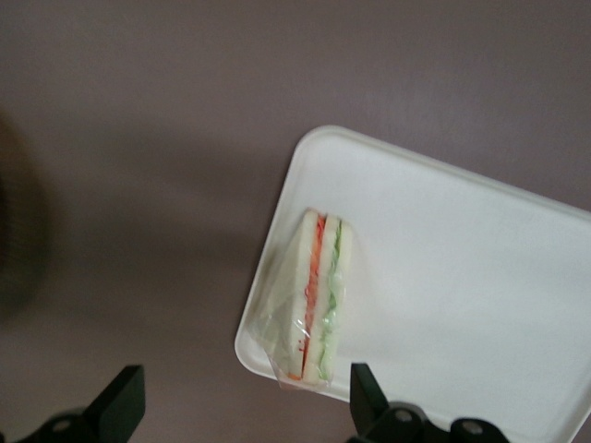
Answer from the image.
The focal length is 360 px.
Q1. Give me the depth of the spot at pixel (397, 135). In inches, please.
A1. 12.9 in.

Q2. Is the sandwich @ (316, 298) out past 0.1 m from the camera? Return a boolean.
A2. True

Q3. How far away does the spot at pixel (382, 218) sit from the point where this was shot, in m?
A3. 0.345 m.

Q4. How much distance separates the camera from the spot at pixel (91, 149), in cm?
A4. 34.6 cm.

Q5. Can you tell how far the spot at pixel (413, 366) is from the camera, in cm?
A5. 38.0 cm.

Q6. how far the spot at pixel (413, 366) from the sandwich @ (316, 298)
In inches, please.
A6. 6.2 in.

